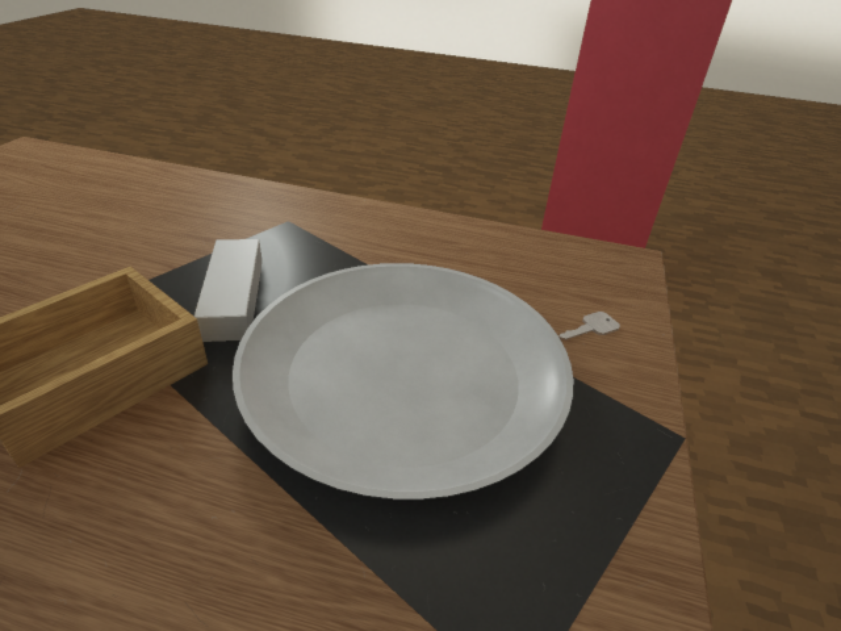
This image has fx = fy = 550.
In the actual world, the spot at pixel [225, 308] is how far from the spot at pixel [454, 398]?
Approximately 0.192 meters.
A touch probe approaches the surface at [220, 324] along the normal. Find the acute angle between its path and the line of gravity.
Approximately 89 degrees.
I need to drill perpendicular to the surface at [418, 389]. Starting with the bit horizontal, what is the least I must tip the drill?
Approximately 90 degrees.
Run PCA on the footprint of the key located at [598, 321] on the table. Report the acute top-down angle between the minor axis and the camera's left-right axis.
Approximately 60 degrees.
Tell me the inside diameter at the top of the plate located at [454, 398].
Approximately 0.234 meters.
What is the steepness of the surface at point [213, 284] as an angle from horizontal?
Approximately 0 degrees.
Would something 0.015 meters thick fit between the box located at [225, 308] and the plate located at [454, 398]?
No.
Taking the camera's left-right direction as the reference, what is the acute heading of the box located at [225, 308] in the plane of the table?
Approximately 82 degrees.
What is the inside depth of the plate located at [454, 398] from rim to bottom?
Approximately 0.019 meters.
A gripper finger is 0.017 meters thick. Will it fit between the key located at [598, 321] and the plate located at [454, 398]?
Yes.
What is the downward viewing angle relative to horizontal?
Approximately 38 degrees.
